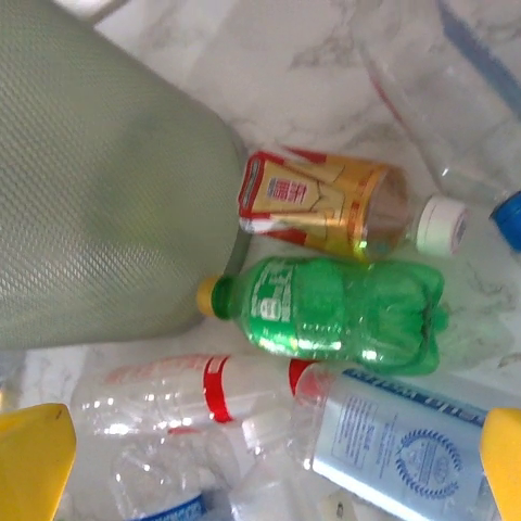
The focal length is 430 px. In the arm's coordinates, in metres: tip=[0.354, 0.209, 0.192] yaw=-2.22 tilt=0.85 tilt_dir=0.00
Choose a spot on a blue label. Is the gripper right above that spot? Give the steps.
Blue label: at (488, 65)
Spot straight below the gripper: (448, 389)
Error right in the picture ≈ 0.037 m
Error up in the picture ≈ 0.152 m
Picture right, in the arm's axes = (cos(yaw), sin(yaw)) = (cos(-2.22), sin(-2.22)) = (-0.605, -0.797)
Picture up, in the arm's axes = (-sin(yaw), cos(yaw)) = (0.797, -0.605)
Move = error right * picture right + error up * picture up = 0.037 * (-0.605, -0.797) + 0.152 * (0.797, -0.605) = (0.099, -0.121) m
Goal = tip + move = (0.354, 0.209) + (0.099, -0.121) = (0.453, 0.088) m
Length of the move = sqrt(0.099^2 + (-0.121)^2) = 0.156 m
Lined up (within 0.02 m)? 0.156 >= 0.02, so no
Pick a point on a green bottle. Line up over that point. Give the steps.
Green bottle: at (320, 308)
Spot straight below the gripper: (448, 389)
Error right in the picture ≈ -0.055 m
Error up in the picture ≈ 0.041 m
Picture right, in the arm's axes = (cos(yaw), sin(yaw)) = (cos(-2.22), sin(-2.22)) = (-0.605, -0.797)
Picture up, in the arm's axes = (-sin(yaw), cos(yaw)) = (0.797, -0.605)
Move = error right * picture right + error up * picture up = -0.055 * (-0.605, -0.797) + 0.041 * (0.797, -0.605) = (0.066, 0.019) m
Goal = tip + move = (0.354, 0.209) + (0.066, 0.019) = (0.420, 0.228) m
Length of the move = sqrt(0.066^2 + 0.019^2) = 0.069 m
Lined up already (within 0.02 m)? 0.069 >= 0.02, so no
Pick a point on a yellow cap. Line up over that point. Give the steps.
Yellow cap: at (204, 295)
Spot straight below the gripper: (448, 389)
Error right in the picture ≈ -0.151 m
Error up in the picture ≈ 0.056 m
Picture right, in the arm's axes = (cos(yaw), sin(yaw)) = (cos(-2.22), sin(-2.22)) = (-0.605, -0.797)
Picture up, in the arm's axes = (-sin(yaw), cos(yaw)) = (0.797, -0.605)
Move = error right * picture right + error up * picture up = -0.151 * (-0.605, -0.797) + 0.056 * (0.797, -0.605) = (0.136, 0.086) m
Goal = tip + move = (0.354, 0.209) + (0.136, 0.086) = (0.490, 0.295) m
Length of the move = sqrt(0.136^2 + 0.086^2) = 0.161 m
Lined up already (within 0.02 m)? 0.161 >= 0.02, so no
